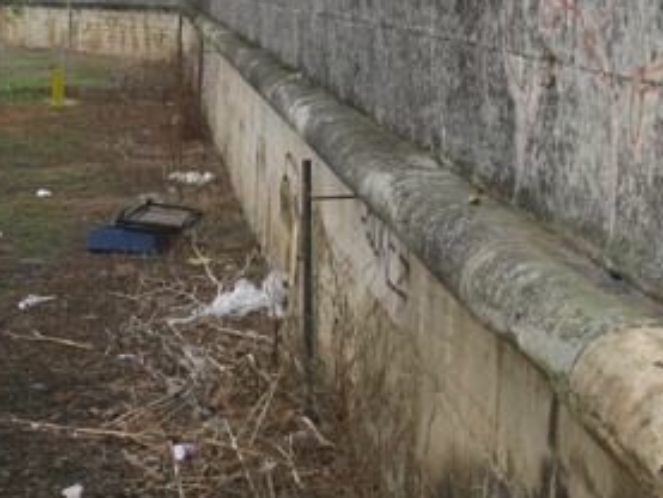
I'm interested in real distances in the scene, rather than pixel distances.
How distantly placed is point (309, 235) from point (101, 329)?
1.99 meters

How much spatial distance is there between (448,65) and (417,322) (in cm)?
98

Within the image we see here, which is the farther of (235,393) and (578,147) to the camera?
(235,393)

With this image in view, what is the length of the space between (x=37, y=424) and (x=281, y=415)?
1.35 metres

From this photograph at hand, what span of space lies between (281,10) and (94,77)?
64.5 ft

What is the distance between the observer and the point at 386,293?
19.2 ft

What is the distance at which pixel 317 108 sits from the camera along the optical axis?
25.3 ft

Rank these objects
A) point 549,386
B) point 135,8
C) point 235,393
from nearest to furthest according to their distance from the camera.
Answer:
point 549,386 → point 235,393 → point 135,8

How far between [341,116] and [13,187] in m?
9.34

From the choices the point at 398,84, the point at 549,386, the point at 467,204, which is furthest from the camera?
the point at 398,84

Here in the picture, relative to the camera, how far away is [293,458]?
259 inches

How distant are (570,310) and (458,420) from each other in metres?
1.49

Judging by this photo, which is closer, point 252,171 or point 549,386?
point 549,386

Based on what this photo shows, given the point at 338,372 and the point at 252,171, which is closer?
the point at 338,372

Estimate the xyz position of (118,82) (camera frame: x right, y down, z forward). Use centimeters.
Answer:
(-436, -340, 2824)

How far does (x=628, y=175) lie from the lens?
345 cm

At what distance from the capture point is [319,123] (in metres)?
7.30

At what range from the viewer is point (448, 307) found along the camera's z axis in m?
4.75

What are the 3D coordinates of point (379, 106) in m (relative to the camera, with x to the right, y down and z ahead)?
(0.23, -0.69, 6.78)

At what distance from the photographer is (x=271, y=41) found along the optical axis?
11.9m

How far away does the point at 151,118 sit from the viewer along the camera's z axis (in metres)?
22.6

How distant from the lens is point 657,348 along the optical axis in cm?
281

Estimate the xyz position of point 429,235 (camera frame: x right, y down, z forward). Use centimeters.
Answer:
(31, -4, 443)
